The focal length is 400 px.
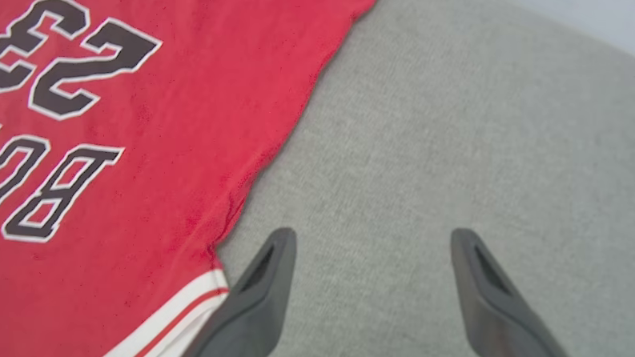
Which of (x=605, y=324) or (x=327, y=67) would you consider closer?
(x=605, y=324)

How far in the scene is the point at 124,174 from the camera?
24.4 centimetres

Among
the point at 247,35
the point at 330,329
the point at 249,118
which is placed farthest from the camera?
the point at 247,35

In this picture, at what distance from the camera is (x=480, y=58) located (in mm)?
316

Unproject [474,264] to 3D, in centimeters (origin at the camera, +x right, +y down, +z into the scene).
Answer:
(3.7, 2.0, 8.7)

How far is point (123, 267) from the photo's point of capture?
221 mm

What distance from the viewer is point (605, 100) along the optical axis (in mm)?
311

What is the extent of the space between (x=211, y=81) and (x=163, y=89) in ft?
0.100

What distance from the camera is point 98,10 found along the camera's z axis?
0.302 meters

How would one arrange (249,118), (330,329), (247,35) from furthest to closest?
(247,35), (249,118), (330,329)

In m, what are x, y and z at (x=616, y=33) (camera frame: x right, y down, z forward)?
(0.382, -0.189, 0.469)

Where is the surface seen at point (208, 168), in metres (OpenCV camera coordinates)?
(-0.064, -0.005, 0.246)

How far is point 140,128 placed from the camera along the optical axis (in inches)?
10.14

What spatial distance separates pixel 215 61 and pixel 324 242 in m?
0.148

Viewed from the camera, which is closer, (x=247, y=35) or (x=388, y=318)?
(x=388, y=318)

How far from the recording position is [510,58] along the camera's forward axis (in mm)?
321

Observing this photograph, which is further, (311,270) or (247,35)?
(247,35)

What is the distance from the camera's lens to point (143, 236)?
0.228m

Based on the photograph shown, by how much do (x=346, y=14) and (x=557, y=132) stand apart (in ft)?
0.619

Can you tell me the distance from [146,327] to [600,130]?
346mm

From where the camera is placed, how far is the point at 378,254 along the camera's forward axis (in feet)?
0.752

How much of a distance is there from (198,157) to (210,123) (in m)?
0.025

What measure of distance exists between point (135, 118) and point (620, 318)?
33.4 centimetres
